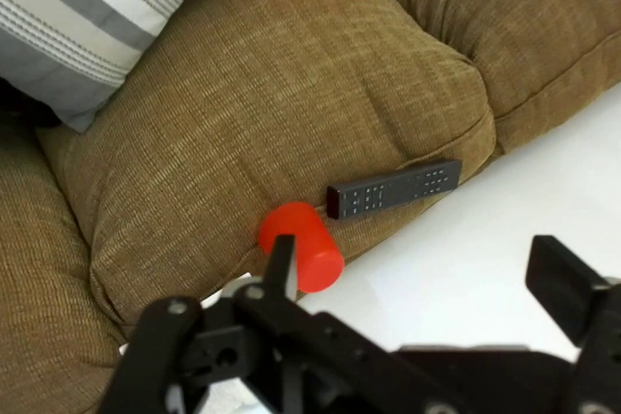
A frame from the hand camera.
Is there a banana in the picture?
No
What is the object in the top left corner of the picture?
A striped pillow
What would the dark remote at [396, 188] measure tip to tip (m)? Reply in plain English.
Somewhere around 0.185 meters.
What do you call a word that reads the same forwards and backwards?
A word that reads the same in both directions is called a palindrome.
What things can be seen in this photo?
A couch, striped pillow, red cup, remote and gripper
